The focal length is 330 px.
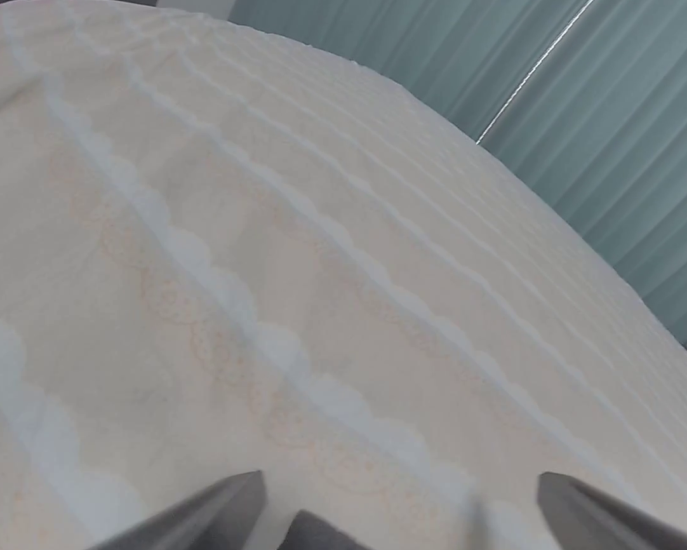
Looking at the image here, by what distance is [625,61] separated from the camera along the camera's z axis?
2.815 feet

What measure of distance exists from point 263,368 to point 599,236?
1.479 meters

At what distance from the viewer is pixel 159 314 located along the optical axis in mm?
108

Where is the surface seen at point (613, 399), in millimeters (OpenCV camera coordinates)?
(240, 107, 220)

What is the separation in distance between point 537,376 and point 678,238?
1.435m

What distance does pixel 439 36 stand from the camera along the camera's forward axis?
47.93 inches

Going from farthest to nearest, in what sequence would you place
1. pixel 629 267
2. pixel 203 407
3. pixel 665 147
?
pixel 629 267, pixel 665 147, pixel 203 407

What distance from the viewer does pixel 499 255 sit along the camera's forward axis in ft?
1.006

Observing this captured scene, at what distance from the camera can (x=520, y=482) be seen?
0.117 m

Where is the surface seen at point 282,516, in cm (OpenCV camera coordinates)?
(-1.9, 6.6, 7.8)

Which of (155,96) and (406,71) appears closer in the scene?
(155,96)

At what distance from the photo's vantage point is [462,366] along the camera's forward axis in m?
0.159

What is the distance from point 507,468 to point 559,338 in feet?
0.563

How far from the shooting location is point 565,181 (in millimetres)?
1133

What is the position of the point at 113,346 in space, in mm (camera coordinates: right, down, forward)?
(-72, 20, 92)

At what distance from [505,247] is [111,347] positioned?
1.170 feet

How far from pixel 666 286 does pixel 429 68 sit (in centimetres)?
139.5

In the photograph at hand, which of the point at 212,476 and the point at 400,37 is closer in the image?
the point at 212,476

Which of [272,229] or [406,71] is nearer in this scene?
[272,229]

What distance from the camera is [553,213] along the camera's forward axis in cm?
86.8

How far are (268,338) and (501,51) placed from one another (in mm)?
1502

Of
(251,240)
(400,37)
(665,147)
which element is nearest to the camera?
(251,240)

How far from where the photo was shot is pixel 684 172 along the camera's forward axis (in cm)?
84.6
